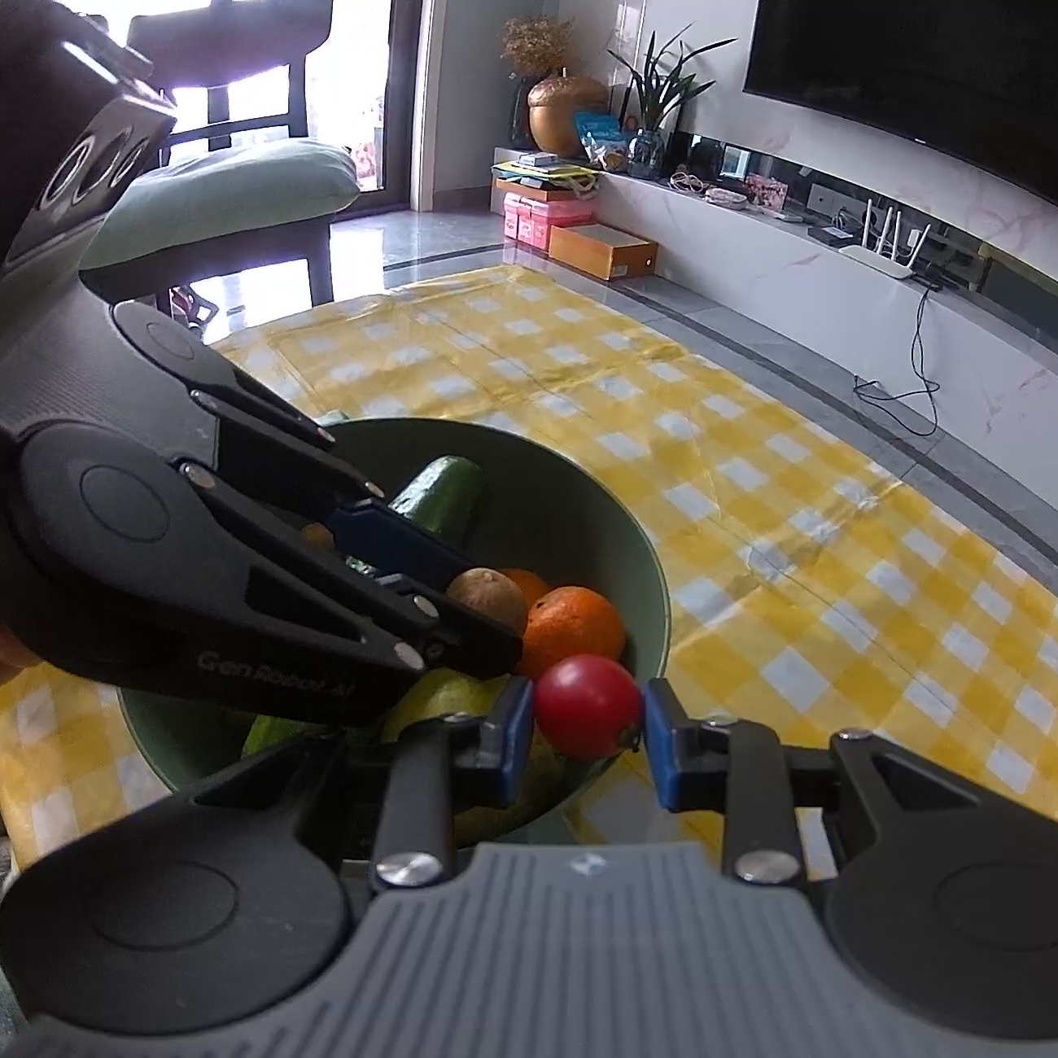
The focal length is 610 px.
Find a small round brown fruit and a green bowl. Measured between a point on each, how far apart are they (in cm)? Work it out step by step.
Small round brown fruit: pixel (487, 592), depth ≈ 18.3 cm
Green bowl: pixel (547, 519), depth ≈ 26.2 cm
Offset across the image ≈ 2.9 cm
Depth offset = 26.2 - 18.3 = 7.9 cm
Straight-line distance = sqrt(offset across the image^2 + depth offset^2) = sqrt(2.9^2 + 7.9^2) = 8.4 cm
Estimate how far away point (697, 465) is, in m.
0.40
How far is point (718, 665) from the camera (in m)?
0.28
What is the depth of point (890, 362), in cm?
141.1
